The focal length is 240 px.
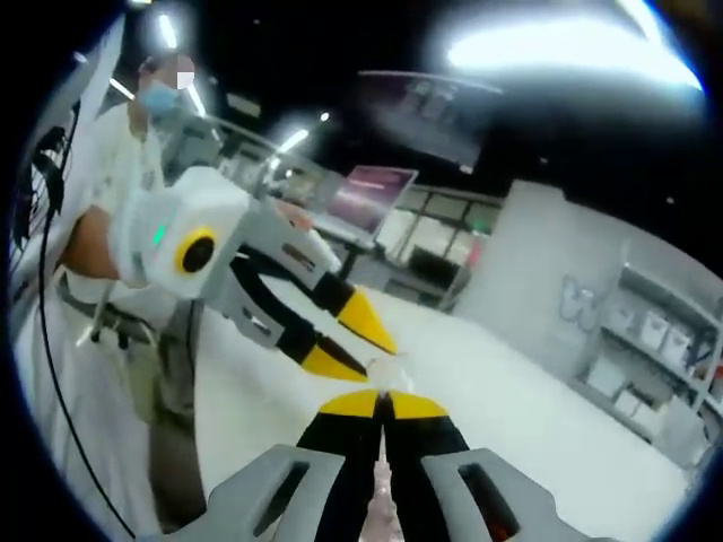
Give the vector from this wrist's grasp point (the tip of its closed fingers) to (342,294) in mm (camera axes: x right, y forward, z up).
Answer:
(-33, 20, 46)

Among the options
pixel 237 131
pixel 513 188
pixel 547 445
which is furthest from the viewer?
pixel 237 131

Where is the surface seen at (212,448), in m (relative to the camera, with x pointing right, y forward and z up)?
(-0.096, 0.088, -0.099)

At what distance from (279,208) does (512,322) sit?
2.946 metres

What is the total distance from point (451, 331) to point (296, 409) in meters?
0.674

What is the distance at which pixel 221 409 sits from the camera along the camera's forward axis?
12.1 centimetres

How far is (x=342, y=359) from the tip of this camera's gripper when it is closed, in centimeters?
4.4

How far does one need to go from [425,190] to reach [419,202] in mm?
320

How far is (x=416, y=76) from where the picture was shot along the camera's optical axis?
61.2cm

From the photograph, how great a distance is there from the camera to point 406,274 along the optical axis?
2.531 metres

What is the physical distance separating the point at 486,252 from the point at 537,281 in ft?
2.571

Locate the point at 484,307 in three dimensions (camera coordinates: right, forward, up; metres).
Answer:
(1.336, 2.786, -0.351)

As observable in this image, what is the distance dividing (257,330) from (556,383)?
3.664 ft

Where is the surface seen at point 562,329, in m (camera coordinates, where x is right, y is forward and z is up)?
(2.068, 2.062, -0.554)

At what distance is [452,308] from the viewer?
3064 millimetres

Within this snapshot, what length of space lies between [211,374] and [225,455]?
74mm

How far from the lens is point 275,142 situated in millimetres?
3836

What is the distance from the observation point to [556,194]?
233.5cm

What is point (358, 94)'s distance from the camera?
719 millimetres

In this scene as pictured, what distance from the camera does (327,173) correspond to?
14.468 ft

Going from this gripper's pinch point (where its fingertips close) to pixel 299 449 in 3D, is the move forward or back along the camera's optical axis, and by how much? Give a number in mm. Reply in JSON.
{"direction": "back", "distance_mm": 74}

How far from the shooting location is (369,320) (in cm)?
15.0

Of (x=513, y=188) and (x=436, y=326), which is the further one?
(x=513, y=188)

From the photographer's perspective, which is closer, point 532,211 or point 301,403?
point 301,403

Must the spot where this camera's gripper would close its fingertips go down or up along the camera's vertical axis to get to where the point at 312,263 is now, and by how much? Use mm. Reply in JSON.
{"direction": "up", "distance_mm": 65}

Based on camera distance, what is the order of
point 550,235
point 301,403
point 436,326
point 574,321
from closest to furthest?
point 301,403 < point 436,326 < point 574,321 < point 550,235

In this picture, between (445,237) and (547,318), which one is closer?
(547,318)
